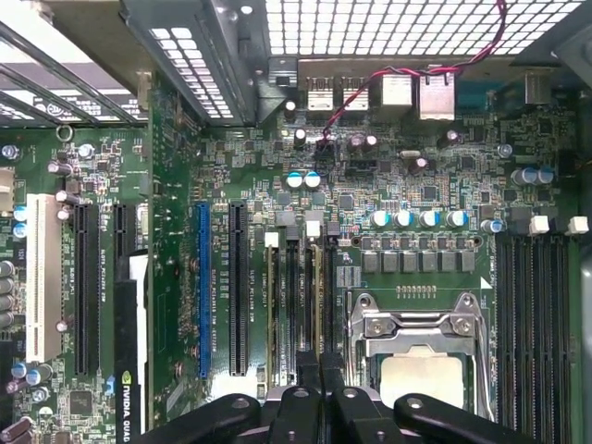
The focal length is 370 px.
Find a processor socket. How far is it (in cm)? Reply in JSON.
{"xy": [421, 365], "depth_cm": 19.1}
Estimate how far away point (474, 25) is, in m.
0.140
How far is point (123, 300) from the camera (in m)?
0.129
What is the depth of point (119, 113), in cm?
18.1
